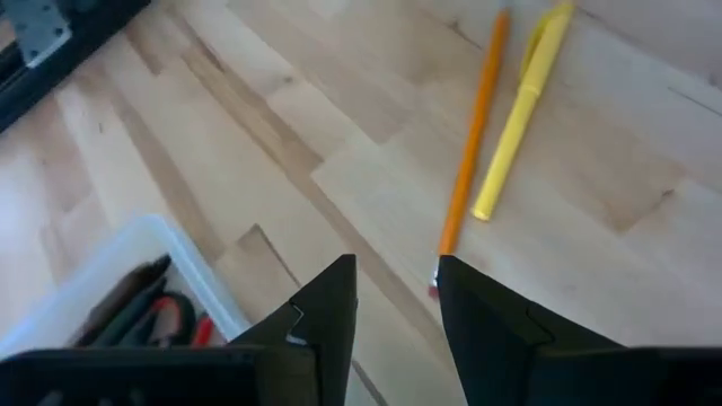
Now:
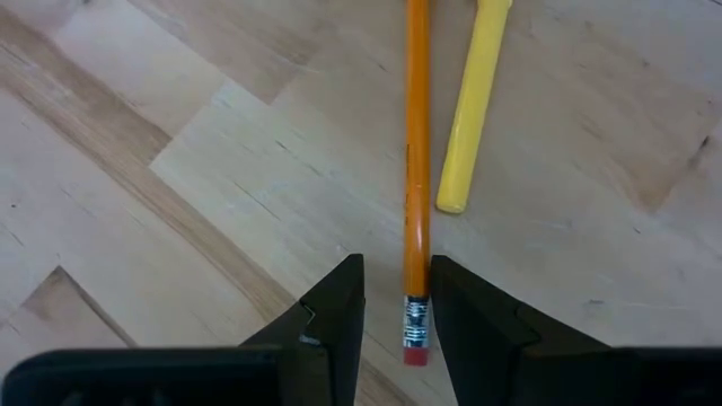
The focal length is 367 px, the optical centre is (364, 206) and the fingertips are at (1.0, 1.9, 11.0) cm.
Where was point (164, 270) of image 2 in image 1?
[311, 232]
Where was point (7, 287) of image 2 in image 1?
[225, 230]
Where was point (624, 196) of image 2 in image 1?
[601, 223]
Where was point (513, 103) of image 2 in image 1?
[534, 156]
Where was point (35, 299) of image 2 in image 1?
[242, 240]
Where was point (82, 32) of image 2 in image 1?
[283, 97]
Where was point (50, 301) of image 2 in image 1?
[249, 242]
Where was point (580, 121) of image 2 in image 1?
[578, 171]
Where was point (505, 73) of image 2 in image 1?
[531, 137]
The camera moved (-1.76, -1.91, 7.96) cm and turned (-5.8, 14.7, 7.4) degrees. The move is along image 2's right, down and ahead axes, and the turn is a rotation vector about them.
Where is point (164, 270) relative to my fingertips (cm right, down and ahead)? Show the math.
Match in image 1: (311, 232)
Lens distortion: small
With the camera's turn undone = (311, 232) rotated by (5.8, -14.7, -7.4) degrees = (211, 209)
Parallax in y = 209 - 270 = -61 px
Pixels from centre = 209 - 206 = 3 px
Depth = (focal length * move down - pixels from centre * move ahead) / parallax = (367 * (-1.91) - 3 * 7.96) / (-61) = (-700.97 - 23.88) / (-61) = -724.85 / (-61) = 11.9 cm
Right of the camera = (x - centre x) * depth / focal length = (164 - 364) * 11.9 / 367 = -6.5 cm
Down from the camera = (y - centre y) * depth / focal length = (270 - 206) * 11.9 / 367 = 2.1 cm
From the fingertips = (right, down, depth) - fingertips = (-6.5, 2.1, 11.9) - (1.0, 1.9, 11.0) = (-7.5, 0.2, 0.9) cm
Between the fingers? no
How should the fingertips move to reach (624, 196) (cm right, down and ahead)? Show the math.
Match in image 1: (601, 223)
Lens distortion: small
With the camera's turn undone = (601, 223) rotated by (5.8, -14.7, -7.4) degrees = (483, 164)
Parallax in x = 483 - 624 = -141 px
Pixels from centre = 483 - 364 = 119 px
Depth = (focal length * move right - pixels from centre * move ahead) / parallax = (367 * (-1.76) - 119 * 7.96) / (-141) = (-645.92 - 947.24) / (-141) = -1593.16 / (-141) = 11.3 cm
Right of the camera = (x - centre x) * depth / focal length = (624 - 364) * 11.3 / 367 = 8.0 cm
Down from the camera = (y - centre y) * depth / focal length = (196 - 206) * 11.3 / 367 = -0.3 cm
From the fingertips = (right, down, depth) - fingertips = (8.0, -0.3, 11.3) - (1.0, 1.9, 11.0) = (7.0, -2.2, 0.3) cm
Between the fingers? no
